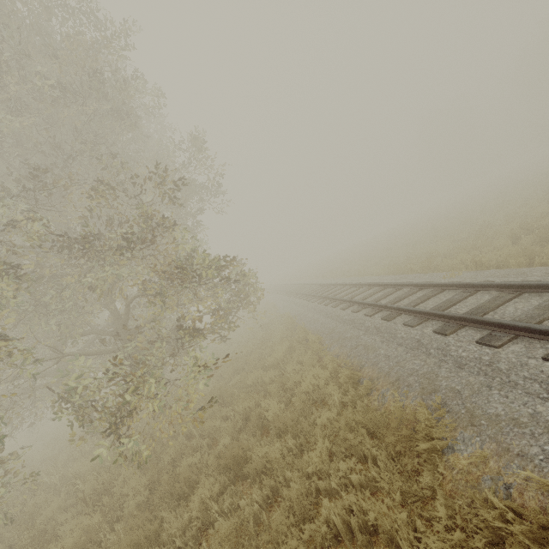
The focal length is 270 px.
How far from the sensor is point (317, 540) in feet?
10.5

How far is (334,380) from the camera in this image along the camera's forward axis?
6.97 m

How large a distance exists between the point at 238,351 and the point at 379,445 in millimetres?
9694

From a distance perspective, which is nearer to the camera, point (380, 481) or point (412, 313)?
point (380, 481)

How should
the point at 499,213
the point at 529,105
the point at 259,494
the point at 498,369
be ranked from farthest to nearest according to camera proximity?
1. the point at 529,105
2. the point at 499,213
3. the point at 259,494
4. the point at 498,369

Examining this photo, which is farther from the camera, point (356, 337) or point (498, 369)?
point (356, 337)

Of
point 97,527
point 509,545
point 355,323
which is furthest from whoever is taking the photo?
point 355,323

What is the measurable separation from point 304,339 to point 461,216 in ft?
67.9

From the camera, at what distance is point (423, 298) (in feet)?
26.2

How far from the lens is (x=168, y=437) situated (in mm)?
8430

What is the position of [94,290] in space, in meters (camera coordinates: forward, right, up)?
(6.25, -4.09, -0.36)

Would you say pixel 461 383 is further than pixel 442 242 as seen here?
No

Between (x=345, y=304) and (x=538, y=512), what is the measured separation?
30.5 ft

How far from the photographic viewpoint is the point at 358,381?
6.28 m

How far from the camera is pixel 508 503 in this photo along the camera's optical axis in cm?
260

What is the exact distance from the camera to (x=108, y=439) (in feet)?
31.3

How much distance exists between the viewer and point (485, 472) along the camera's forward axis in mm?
3143

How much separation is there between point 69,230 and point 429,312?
37.1 ft

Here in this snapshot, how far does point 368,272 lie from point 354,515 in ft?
49.5

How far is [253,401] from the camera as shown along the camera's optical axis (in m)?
7.16
